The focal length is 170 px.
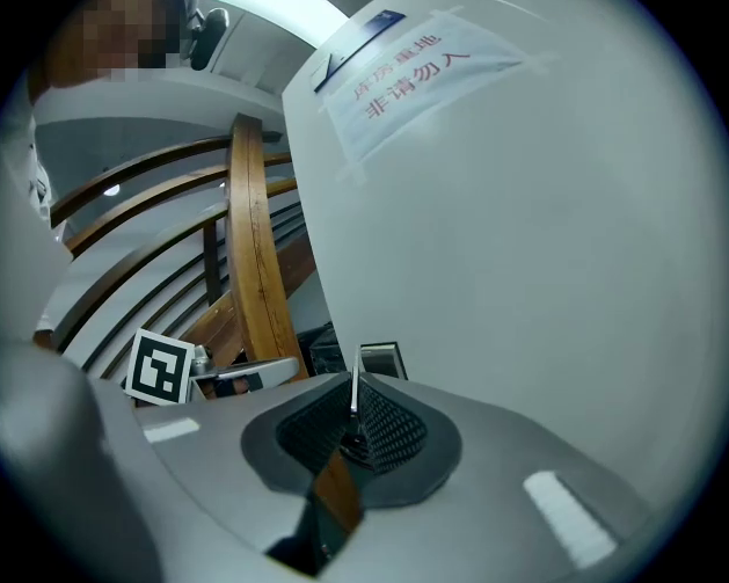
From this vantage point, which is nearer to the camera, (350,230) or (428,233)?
(428,233)

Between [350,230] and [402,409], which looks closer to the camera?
[402,409]

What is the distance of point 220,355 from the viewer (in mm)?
485

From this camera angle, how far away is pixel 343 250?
0.947ft

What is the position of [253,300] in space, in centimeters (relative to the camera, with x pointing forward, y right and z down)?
(49.5, -34.8, 3.0)

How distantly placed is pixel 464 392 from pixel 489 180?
25.1cm

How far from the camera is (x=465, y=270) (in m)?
0.177

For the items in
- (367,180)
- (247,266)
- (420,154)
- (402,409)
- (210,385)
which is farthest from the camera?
(247,266)

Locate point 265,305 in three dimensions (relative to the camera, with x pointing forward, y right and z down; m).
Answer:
(0.523, -0.319, 0.046)

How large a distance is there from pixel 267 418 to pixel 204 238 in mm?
2265

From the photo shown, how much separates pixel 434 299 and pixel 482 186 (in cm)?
14.0

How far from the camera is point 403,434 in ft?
0.208

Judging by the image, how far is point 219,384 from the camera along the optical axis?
13.6cm

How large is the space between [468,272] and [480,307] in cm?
4.0

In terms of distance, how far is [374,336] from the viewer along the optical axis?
27.0 cm

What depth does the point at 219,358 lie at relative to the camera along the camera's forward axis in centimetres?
48.0

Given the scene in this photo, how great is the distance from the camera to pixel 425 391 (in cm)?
8.0

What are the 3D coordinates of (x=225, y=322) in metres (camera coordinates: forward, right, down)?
(0.528, -0.499, 0.113)

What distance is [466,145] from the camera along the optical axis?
0.485 feet

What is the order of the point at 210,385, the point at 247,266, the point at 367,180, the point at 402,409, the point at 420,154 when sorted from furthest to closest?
the point at 247,266 → the point at 367,180 → the point at 420,154 → the point at 210,385 → the point at 402,409

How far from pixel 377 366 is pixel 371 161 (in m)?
0.315

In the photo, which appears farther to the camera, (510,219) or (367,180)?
(367,180)

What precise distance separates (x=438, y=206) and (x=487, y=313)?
13.2 centimetres
